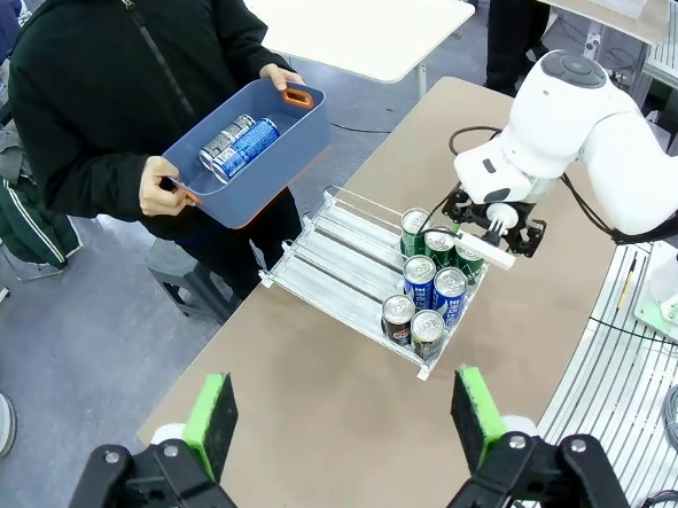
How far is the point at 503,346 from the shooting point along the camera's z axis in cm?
69.0

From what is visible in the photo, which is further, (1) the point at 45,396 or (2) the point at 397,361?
(1) the point at 45,396

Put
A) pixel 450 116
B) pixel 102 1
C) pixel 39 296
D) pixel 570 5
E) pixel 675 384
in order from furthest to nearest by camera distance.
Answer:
pixel 39 296 → pixel 570 5 → pixel 450 116 → pixel 675 384 → pixel 102 1

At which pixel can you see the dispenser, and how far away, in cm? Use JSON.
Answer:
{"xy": [333, 241], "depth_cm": 85.6}

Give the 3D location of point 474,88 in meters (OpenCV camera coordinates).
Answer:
(0.374, -0.457, 1.037)

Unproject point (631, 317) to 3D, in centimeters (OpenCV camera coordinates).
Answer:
(67.8, 14.9, 78.0)

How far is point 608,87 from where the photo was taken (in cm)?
32.9

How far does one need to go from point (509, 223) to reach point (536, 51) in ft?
7.918

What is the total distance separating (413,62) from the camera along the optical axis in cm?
114.5

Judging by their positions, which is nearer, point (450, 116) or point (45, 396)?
point (450, 116)

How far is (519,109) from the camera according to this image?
38.2 centimetres

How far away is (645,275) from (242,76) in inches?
41.08

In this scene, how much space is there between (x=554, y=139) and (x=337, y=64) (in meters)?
0.979

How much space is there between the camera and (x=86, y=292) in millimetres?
2021

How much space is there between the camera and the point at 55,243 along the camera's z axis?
1.875 m

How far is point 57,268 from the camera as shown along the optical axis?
1.961 m

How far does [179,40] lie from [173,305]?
1.503m

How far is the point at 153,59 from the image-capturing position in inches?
24.32
